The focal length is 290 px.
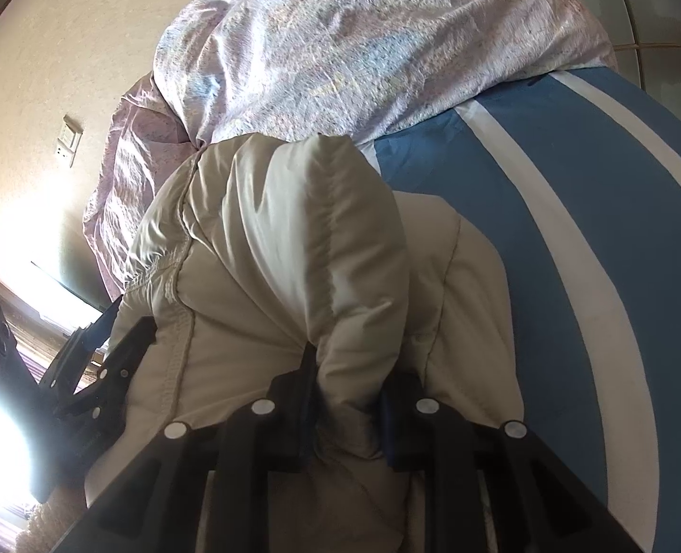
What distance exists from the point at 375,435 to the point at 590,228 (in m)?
0.16

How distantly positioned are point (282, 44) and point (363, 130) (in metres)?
0.14

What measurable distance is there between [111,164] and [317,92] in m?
0.51

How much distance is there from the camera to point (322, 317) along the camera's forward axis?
90 mm

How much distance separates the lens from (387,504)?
0.08 m

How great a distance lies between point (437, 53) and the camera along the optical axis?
20.9 cm

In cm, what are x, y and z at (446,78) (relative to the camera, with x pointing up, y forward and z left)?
(20.1, 23.1, -10.5)

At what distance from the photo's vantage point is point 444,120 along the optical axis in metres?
0.26

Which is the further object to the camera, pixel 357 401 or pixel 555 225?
pixel 555 225

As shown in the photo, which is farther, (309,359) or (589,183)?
(589,183)

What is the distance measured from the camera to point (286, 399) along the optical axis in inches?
3.07

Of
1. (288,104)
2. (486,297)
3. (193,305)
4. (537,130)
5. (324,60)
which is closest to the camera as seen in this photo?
(486,297)

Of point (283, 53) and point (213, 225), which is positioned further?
point (283, 53)

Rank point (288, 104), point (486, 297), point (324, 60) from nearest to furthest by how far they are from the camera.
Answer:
point (486, 297), point (324, 60), point (288, 104)

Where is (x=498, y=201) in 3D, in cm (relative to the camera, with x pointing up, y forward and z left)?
(5.2, 17.4, -10.7)

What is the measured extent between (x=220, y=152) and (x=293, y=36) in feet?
0.67

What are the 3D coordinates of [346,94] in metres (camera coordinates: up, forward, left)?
(0.187, 0.259, -0.005)

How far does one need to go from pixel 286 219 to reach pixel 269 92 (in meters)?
0.27

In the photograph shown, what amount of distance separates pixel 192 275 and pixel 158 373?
5.3 centimetres

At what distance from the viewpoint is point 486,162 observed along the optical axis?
19.7 cm

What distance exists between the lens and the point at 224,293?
12.4cm

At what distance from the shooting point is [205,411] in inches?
4.02

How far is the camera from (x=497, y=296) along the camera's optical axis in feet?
0.35
